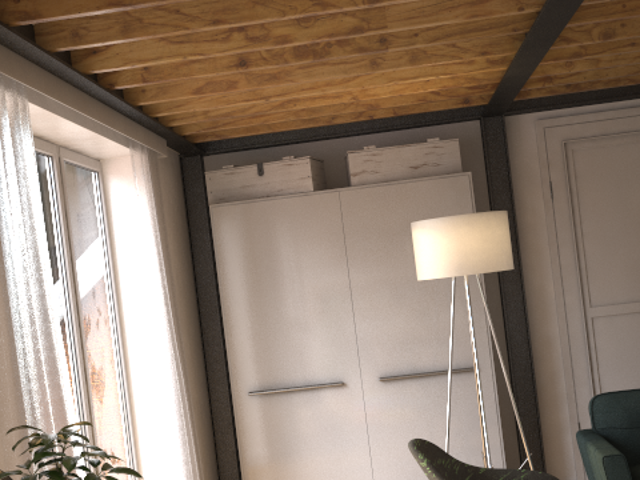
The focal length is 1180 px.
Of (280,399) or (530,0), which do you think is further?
(280,399)

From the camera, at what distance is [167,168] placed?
22.4ft

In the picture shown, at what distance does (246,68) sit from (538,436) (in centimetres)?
341

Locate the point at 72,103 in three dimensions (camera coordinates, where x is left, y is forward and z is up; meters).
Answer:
(0.95, 4.51, 0.52)

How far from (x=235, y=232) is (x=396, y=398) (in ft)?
4.34

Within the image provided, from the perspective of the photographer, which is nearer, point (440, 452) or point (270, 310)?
point (440, 452)

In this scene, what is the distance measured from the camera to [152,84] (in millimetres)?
5320

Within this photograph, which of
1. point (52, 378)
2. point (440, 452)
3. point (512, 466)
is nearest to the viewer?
point (52, 378)

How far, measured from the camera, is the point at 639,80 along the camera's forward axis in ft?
22.1

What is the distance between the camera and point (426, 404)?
6.71 m

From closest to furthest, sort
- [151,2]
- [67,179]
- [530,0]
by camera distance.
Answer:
[151,2] → [530,0] → [67,179]

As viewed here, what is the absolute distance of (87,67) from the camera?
446 cm

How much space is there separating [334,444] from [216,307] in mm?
1157

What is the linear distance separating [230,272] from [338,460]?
4.08 feet

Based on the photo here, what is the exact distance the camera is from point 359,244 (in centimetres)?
675

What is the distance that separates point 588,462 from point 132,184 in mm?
2681

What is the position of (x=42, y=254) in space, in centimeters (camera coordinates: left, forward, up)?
(94, 398, -5)

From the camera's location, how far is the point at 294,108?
6.07 m

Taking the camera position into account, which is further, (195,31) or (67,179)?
(67,179)

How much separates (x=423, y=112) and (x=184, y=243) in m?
1.61

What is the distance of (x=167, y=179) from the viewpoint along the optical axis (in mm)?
6793

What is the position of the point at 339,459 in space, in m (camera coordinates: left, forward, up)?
(-0.11, 6.73, -1.26)

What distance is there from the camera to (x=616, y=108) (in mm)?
7261
